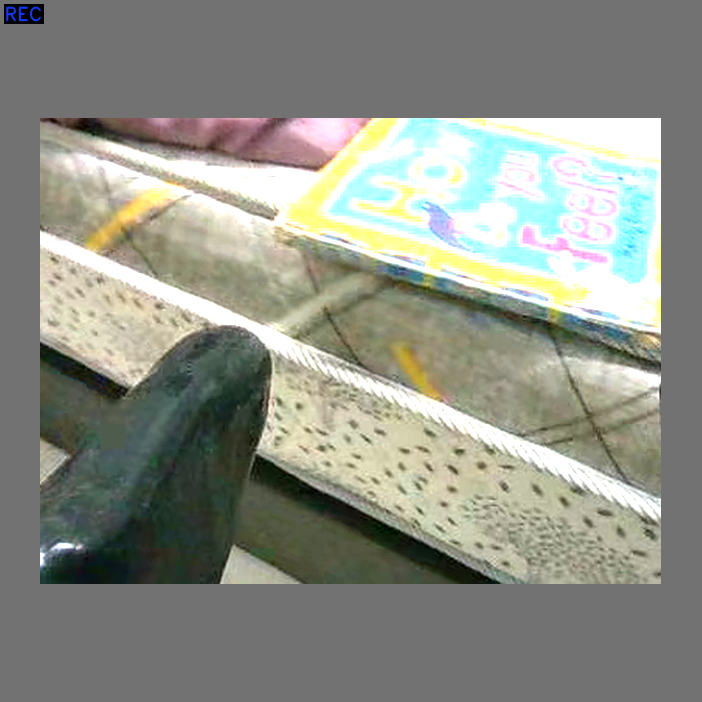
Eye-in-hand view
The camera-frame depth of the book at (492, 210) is 32.8 cm.
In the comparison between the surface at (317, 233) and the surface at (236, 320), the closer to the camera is the surface at (317, 233).
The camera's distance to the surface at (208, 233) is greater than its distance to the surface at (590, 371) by 9.7 cm.
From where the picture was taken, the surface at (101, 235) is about 42.1 cm away.
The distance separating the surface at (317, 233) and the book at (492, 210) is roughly 9.6 cm.
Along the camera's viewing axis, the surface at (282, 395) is 40.7 cm out.
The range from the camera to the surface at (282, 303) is 36.2 cm.
